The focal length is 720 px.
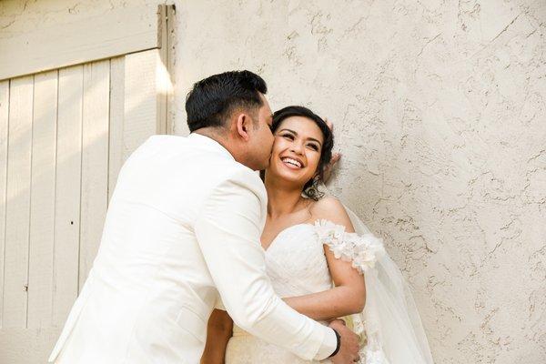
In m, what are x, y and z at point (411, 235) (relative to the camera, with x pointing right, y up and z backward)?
(0.63, -0.24, -3.27)

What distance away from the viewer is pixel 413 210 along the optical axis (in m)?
3.27

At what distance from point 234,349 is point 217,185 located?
3.25 feet

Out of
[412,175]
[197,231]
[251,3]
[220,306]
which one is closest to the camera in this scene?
[197,231]

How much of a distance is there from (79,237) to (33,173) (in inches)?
21.8

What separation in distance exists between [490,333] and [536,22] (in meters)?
1.32

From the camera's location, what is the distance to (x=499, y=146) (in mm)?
3043

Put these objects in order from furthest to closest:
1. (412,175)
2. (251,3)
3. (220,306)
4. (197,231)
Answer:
(251,3) > (412,175) > (220,306) > (197,231)

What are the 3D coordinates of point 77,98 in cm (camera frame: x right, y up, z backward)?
(-117, 50, -429)

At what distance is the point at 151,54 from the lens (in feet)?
13.3

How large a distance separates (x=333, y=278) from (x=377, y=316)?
0.82ft

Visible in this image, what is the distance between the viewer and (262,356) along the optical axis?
114 inches

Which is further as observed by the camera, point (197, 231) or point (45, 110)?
point (45, 110)

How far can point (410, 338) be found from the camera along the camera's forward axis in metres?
2.98

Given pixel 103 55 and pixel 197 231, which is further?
pixel 103 55

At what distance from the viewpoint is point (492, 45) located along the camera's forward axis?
3.09 metres

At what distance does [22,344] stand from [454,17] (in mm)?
3036

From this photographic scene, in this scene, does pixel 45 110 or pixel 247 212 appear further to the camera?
pixel 45 110

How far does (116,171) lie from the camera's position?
13.5 feet

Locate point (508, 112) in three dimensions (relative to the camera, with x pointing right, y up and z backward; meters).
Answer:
(0.99, 0.29, -3.03)

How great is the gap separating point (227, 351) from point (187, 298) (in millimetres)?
804

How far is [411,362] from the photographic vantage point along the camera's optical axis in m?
2.91

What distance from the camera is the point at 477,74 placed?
312 cm
